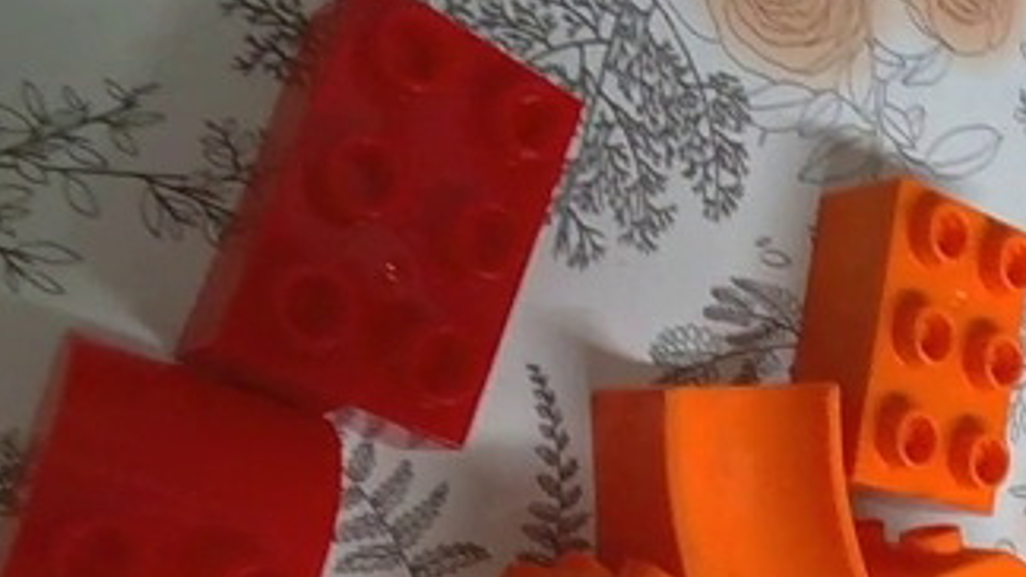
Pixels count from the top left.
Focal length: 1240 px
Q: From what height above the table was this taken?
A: It's 15.6 cm up.
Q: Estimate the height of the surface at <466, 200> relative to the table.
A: Its height is 2.0 cm.
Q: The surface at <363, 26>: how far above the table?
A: It's 2.0 cm up.
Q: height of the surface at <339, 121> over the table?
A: Its height is 2.0 cm.
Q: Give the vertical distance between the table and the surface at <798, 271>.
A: Its height is 0.0 cm.
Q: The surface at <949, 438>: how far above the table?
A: It's 1.9 cm up.
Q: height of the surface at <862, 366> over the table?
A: Its height is 1.6 cm.
